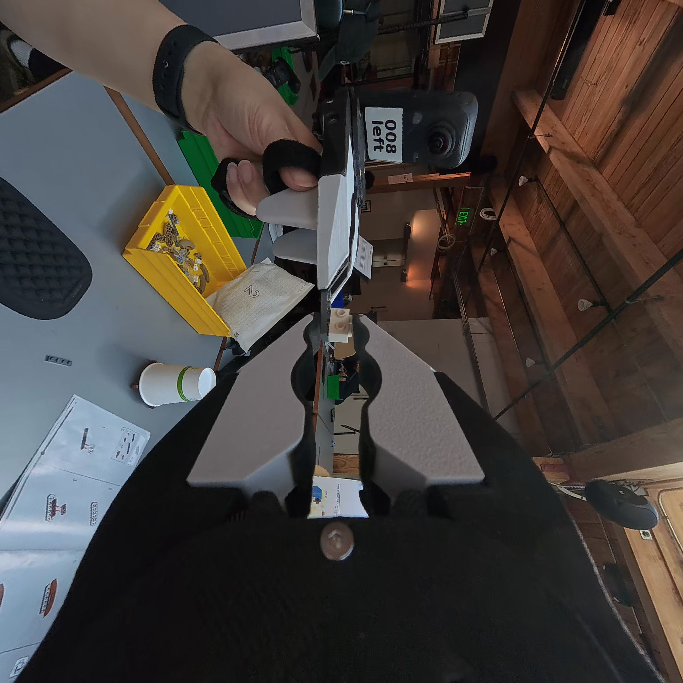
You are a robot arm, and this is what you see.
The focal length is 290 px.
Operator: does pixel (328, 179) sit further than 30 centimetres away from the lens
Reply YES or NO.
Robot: NO.
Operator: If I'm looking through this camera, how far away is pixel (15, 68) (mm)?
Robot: 876
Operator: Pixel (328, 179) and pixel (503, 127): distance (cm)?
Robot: 588.5
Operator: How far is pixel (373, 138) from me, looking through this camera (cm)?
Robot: 23.3
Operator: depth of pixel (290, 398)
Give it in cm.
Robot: 8.5
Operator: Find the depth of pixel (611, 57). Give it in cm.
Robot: 271.3
